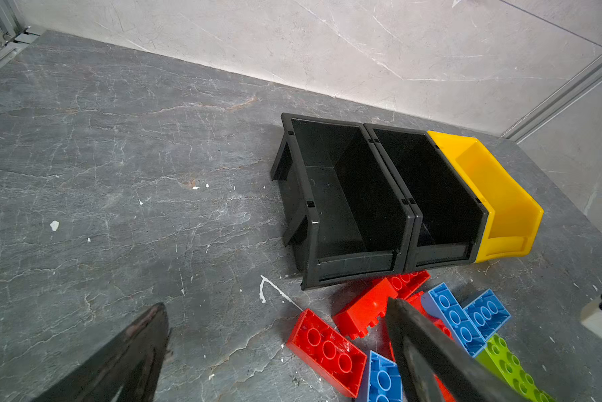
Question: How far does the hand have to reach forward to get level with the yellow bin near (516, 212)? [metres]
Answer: About 0.220 metres

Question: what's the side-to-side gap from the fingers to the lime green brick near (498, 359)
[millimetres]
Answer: Right by 236 millimetres

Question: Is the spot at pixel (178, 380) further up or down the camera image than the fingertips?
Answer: Down

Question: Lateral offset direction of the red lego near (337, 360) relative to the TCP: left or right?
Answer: Right

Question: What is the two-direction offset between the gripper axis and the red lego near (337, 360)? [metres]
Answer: Right by 0.050 metres / down by 0.118 metres

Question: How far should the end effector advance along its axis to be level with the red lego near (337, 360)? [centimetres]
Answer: About 4.9 centimetres

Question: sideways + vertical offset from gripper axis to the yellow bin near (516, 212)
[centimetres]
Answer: Right by 35.5 centimetres / down by 8.9 centimetres

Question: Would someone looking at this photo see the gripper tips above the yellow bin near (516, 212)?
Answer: No

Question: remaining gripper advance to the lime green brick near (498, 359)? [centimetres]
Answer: About 7.7 centimetres

